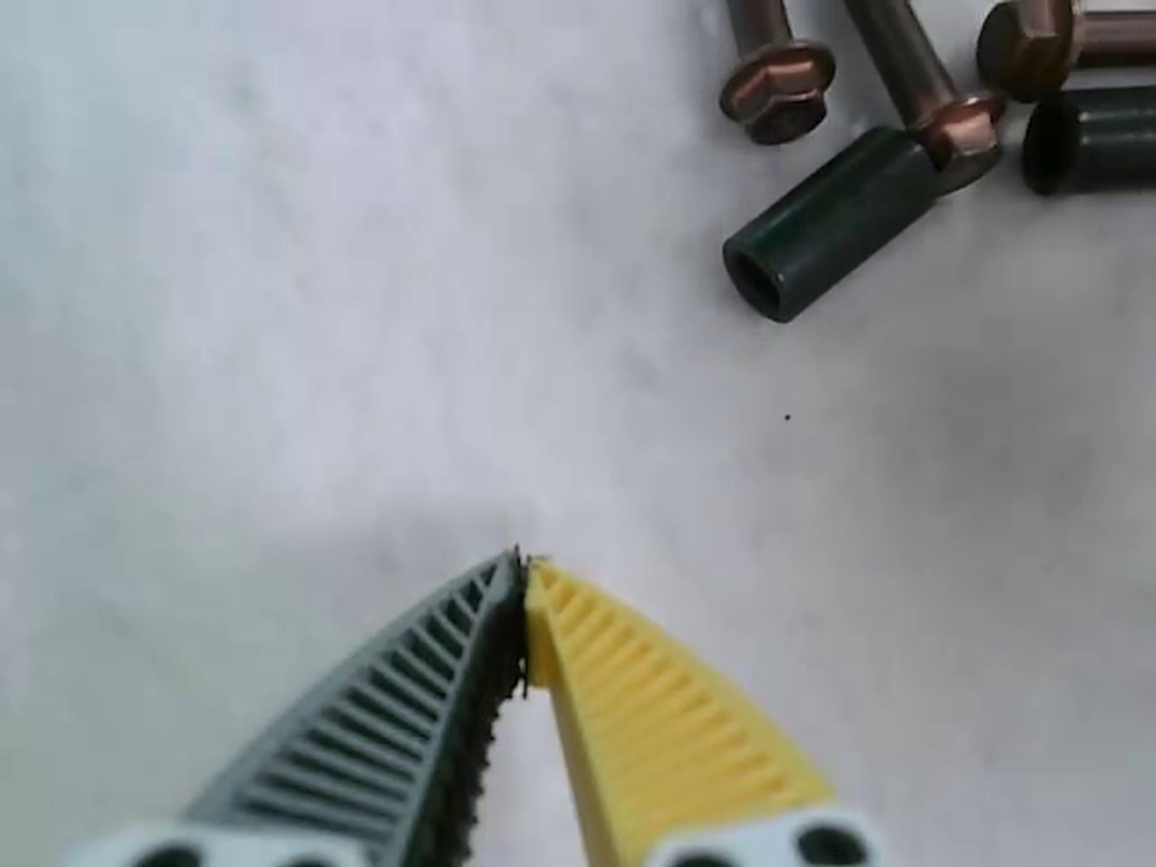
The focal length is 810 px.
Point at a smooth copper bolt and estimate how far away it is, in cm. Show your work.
Position in the image: (777, 85)
Opposite edges: (735, 68), (832, 77)
Apparent size = √((832 − 735)² + (77 − 68)²) = 97 px
Physical size ≈ 1.9 cm
Depth = focal length × physical size ÷ apparent size = 810 × 1.9 ÷ 97 = 15.9 cm
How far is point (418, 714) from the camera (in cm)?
9.8
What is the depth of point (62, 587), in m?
0.17
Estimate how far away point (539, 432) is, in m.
0.17
